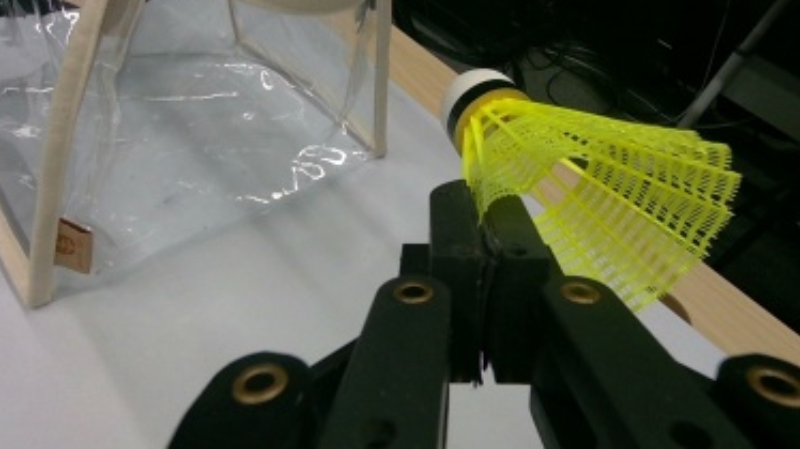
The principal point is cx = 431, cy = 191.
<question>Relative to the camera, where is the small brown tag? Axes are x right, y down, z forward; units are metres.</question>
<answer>(-0.187, 0.023, 0.241)</answer>
